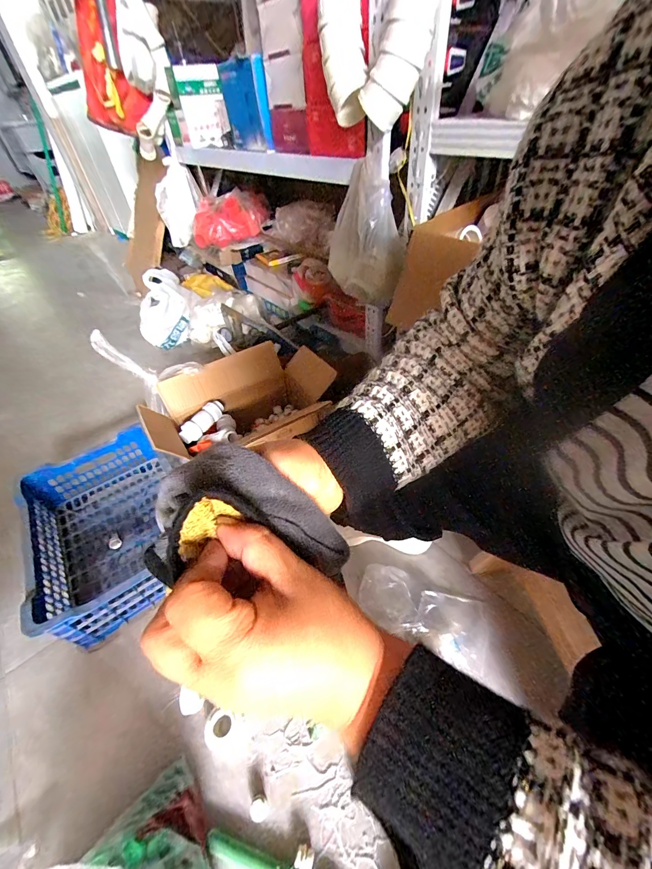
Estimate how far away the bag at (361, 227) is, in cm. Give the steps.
Opposite edges: (390, 135), (342, 291)
Actual size ~ 40.1 cm
Size in the image = sqrt((390 - 342)**2 + (291 - 135)**2) = 163 px
Focal length ~ 340 px
Distance = focal length * actual size / size in the image = 340 * 40.1 / 163 = 83.6 cm
